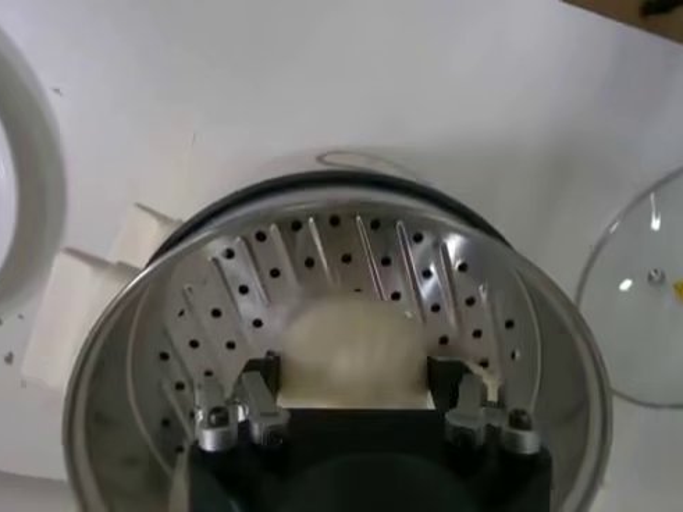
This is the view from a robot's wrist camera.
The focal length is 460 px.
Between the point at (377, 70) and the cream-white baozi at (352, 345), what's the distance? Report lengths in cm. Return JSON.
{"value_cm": 26.2}

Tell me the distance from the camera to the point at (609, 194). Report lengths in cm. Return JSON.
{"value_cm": 44.2}

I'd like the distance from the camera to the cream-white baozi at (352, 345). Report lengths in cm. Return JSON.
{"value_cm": 21.8}

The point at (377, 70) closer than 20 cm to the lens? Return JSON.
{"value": false}

